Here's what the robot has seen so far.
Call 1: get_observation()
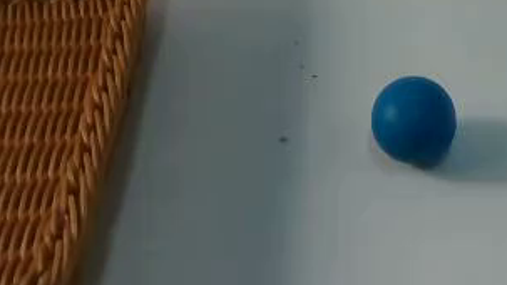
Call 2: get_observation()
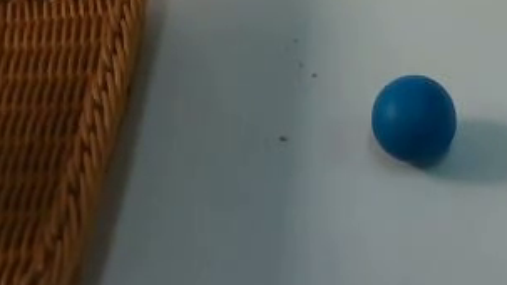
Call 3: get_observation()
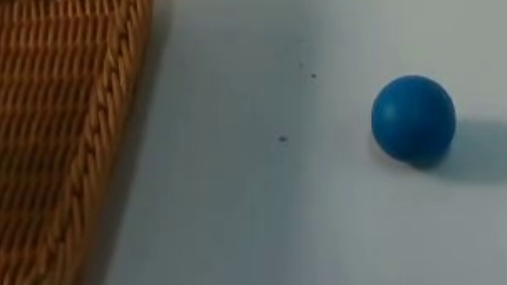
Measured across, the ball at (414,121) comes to 3.9 cm.
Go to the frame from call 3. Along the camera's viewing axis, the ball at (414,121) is 46.2 cm out.
